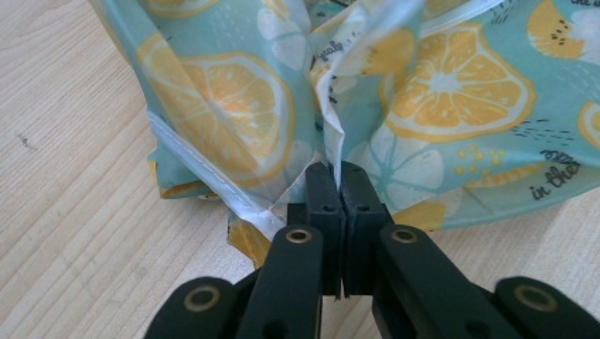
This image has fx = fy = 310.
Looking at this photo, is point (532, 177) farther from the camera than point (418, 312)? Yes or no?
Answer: yes
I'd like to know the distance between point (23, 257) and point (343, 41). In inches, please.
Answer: approximately 6.8 in
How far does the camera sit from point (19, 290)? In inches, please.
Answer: approximately 5.5 in
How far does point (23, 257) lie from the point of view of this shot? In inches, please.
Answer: approximately 5.6 in
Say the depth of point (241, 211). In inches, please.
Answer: approximately 3.8 in
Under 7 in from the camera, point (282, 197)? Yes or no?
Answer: yes
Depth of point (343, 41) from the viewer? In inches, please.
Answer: approximately 4.0 in
